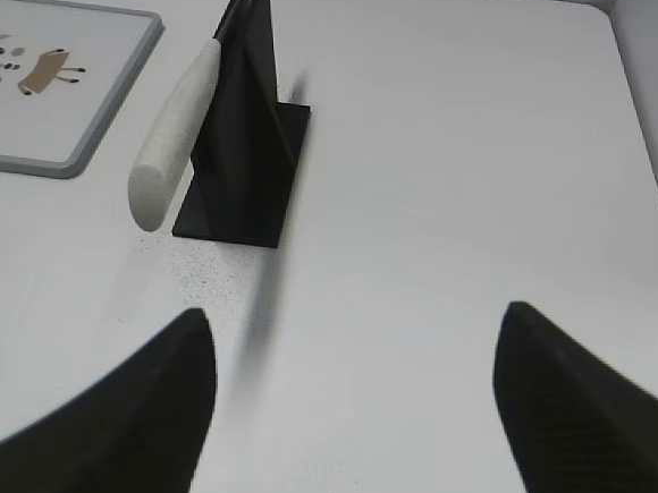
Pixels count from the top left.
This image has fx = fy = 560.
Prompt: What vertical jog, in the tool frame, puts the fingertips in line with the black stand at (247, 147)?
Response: down 36mm

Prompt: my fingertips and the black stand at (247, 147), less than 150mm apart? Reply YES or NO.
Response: NO

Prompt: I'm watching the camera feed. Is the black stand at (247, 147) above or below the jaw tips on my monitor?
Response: above

